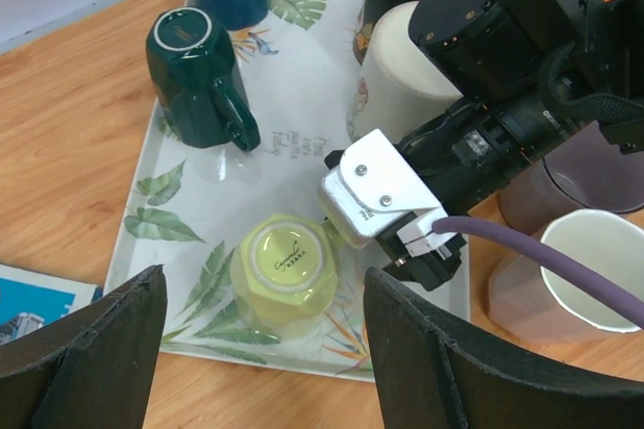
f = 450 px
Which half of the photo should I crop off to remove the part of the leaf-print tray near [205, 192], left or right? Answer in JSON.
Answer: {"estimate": "left"}
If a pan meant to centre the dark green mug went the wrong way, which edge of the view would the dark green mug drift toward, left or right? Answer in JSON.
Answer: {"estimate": "left"}
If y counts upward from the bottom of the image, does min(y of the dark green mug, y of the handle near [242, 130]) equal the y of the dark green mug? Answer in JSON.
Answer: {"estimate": "no"}
